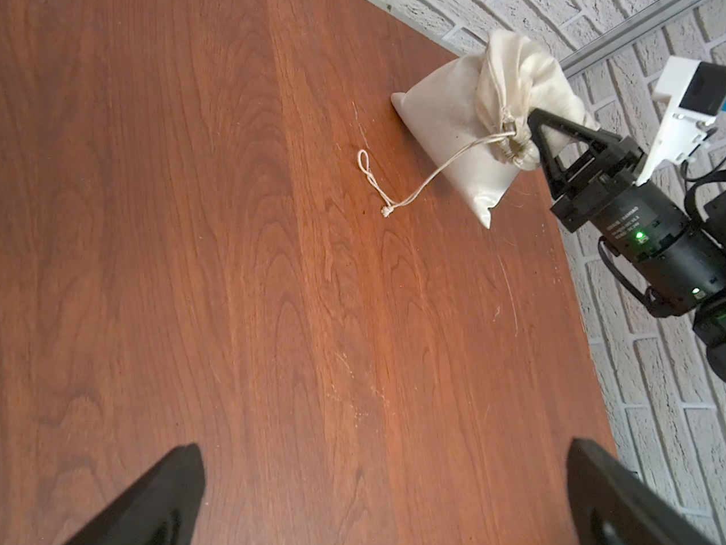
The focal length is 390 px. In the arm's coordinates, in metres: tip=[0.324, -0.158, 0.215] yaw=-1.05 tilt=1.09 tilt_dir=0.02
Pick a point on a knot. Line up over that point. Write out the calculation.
Knot: pixel (386, 210)
Going straight down, the gripper lands at: (164, 438)
Offset right in the picture ≈ 0.175 m
Offset up in the picture ≈ 0.205 m
Picture right, in the arm's axes = (cos(yaw), sin(yaw)) = (cos(-1.05), sin(-1.05)) = (0.498, -0.867)
Picture up, in the arm's axes = (-sin(yaw), cos(yaw)) = (0.867, 0.498)
Move = offset right × picture right + offset up × picture up = 0.175 × (0.498, -0.867) + 0.205 × (0.867, 0.498) = (0.265, -0.050) m
New position = tip + move = (0.324, -0.158) + (0.265, -0.050) = (0.589, -0.208) m
Length of the move = √(0.265² + (-0.050)²) = 0.270 m
Lined up before the move (within 0.02 m)? 0.270 ≥ 0.02, so no
